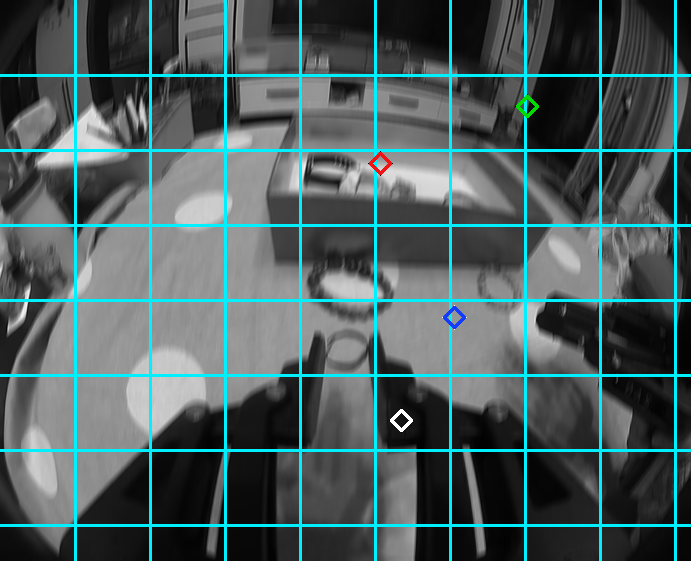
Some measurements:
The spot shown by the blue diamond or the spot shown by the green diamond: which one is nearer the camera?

spot shown by the blue diamond

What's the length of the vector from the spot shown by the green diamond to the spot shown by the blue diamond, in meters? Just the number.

3.049

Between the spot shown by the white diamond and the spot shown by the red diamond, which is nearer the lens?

spot shown by the white diamond

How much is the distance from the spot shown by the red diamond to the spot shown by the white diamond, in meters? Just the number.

0.367

